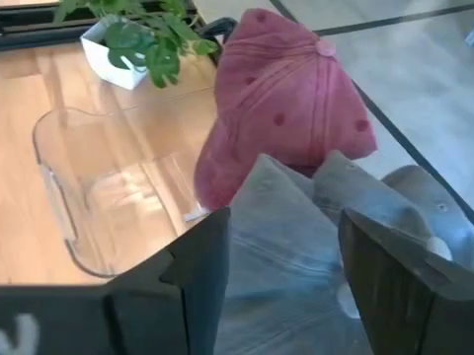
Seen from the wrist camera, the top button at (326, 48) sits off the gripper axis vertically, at 0.06 m up.
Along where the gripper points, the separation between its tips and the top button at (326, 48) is 0.19 m.
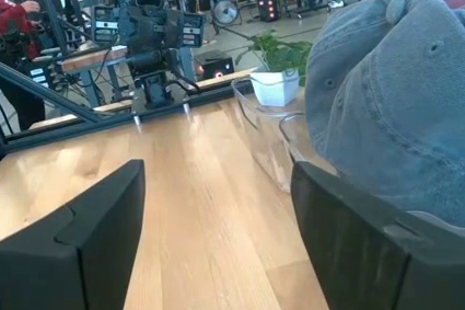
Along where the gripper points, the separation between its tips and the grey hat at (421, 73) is 0.09 m.
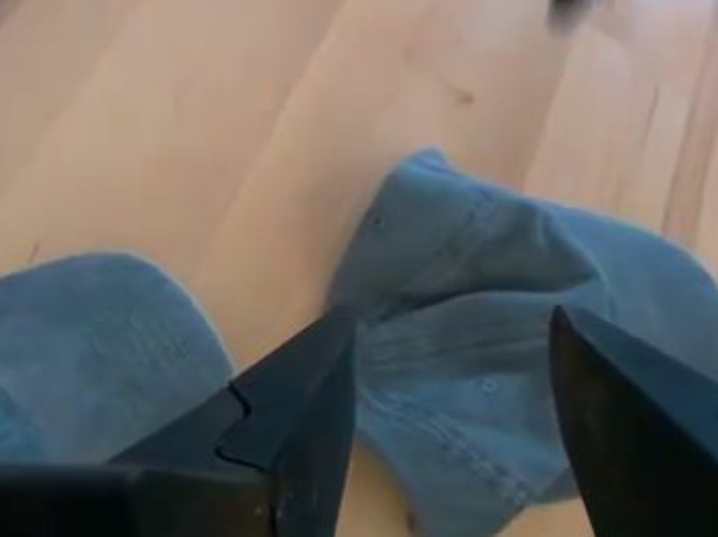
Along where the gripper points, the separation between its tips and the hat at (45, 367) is 0.12 m.
